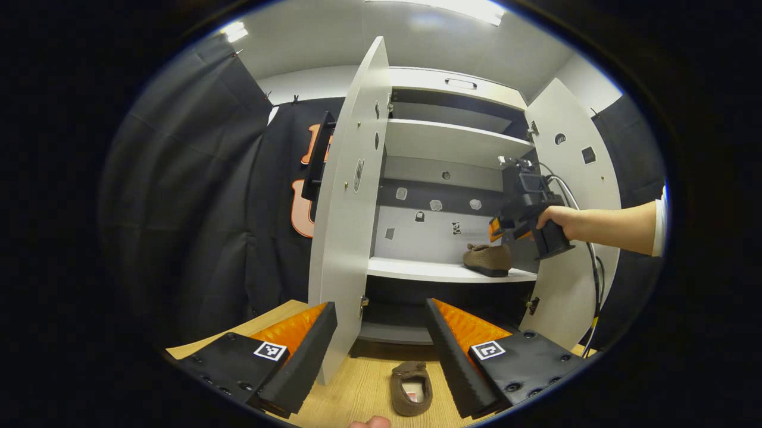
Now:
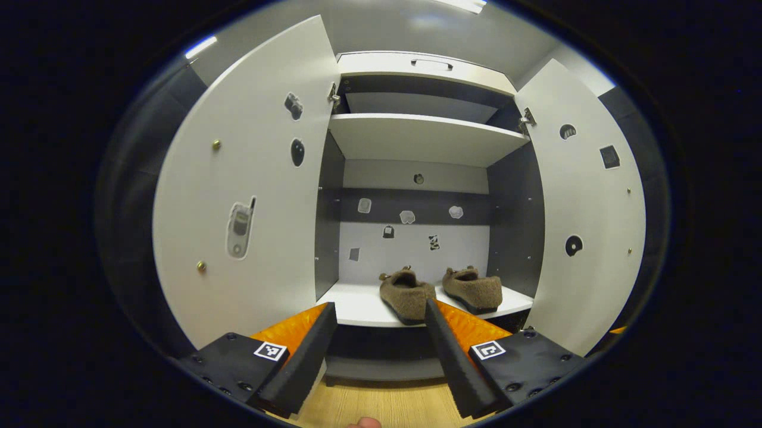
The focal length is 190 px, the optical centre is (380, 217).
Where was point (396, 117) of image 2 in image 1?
[434, 126]
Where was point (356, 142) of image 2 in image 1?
[399, 143]
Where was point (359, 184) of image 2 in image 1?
[397, 176]
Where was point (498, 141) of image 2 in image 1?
[511, 148]
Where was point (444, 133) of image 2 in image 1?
[468, 139]
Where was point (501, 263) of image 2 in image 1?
[510, 247]
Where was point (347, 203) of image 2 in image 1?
[387, 190]
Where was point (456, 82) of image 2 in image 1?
[479, 99]
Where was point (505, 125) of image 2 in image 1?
[516, 134]
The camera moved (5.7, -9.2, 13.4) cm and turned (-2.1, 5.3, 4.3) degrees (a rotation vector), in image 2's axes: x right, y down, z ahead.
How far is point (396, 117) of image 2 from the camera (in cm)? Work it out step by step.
Match in image 1: (434, 126)
Lens distortion: too large to triangulate
Depth by eye ≈ 34.3 cm
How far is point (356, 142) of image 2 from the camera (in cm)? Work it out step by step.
Match in image 1: (399, 143)
Lens distortion: too large to triangulate
Depth by eye ≈ 46.8 cm
